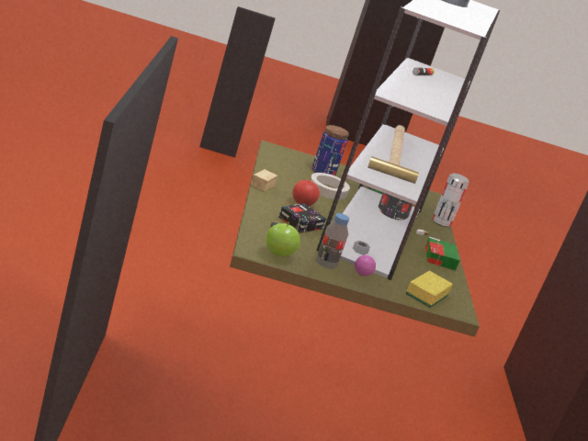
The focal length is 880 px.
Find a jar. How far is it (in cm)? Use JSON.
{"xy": [330, 150], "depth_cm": 230.8}
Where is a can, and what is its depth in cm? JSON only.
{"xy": [450, 199], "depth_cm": 224.5}
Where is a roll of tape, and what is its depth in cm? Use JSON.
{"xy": [332, 182], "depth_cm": 230.0}
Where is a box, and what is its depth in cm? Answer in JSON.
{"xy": [302, 218], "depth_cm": 199.4}
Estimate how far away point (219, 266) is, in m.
3.370
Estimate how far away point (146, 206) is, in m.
3.650
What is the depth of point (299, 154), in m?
2.445
